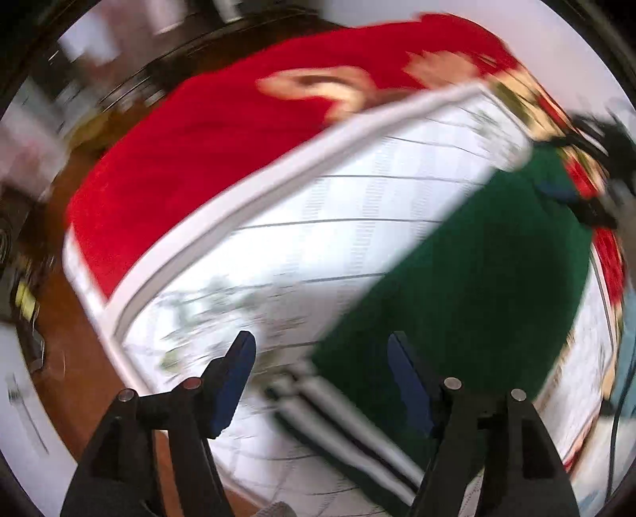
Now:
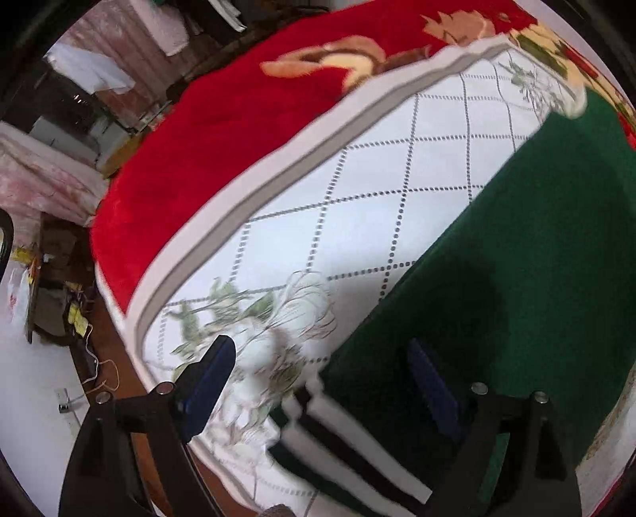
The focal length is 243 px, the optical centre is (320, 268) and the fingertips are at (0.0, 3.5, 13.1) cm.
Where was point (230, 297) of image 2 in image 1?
[221, 291]
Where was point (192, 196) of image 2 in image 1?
[185, 198]
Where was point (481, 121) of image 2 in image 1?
[441, 165]
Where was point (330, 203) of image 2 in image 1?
[308, 222]
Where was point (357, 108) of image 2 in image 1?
[339, 142]
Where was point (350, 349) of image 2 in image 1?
[334, 339]
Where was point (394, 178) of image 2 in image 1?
[361, 208]
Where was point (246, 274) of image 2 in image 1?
[236, 272]
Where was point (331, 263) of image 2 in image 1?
[309, 270]
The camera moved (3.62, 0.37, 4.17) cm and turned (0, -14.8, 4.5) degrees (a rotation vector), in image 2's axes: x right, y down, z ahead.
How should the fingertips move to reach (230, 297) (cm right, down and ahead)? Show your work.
Match in image 1: (221, 291)
Lens distortion: small
Without the rotation = (221, 291) rotated by (0, 14.8, -4.5) degrees = (290, 294)
Shift in x = 290 - 230 = 60 px
Pixels from centre = 290 - 320 = -30 px
Depth = (focal length * move right - pixels from centre * move ahead) / shift = (243 * 3.62 - (-30) * 4.17) / 60 = (879.66 - (-125.1)) / 60 = 1004.76 / 60 = 16.7 cm
Right of the camera ~ -6.6 cm
Down from the camera ~ 2.1 cm
From the fingertips = (right, down, depth) - fingertips = (-6.6, 2.1, 16.7) - (0.0, 3.5, 13.1) = (-6.6, -1.4, 3.6) cm
Would the fingertips close on that exact spot? no
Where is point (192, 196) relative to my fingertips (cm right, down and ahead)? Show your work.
Match in image 1: (185, 198)
Lens distortion: noticeable, but triangulation still works here
Without the rotation = (185, 198) rotated by (0, 14.8, -4.5) degrees = (254, 212)
Shift in x = 254 - 192 = 62 px
Pixels from centre = 254 - 320 = -66 px
Depth = (focal length * move right - pixels from centre * move ahead) / shift = (243 * 3.62 - (-66) * 4.17) / 62 = (879.66 - (-275.22)) / 62 = 1154.88 / 62 = 18.6 cm
Right of the camera ~ -11.3 cm
Down from the camera ~ -6.4 cm
From the fingertips = (right, down, depth) - fingertips = (-11.3, -6.4, 18.6) - (0.0, 3.5, 13.1) = (-11.3, -9.9, 5.5) cm
Would the fingertips close on that exact spot? no
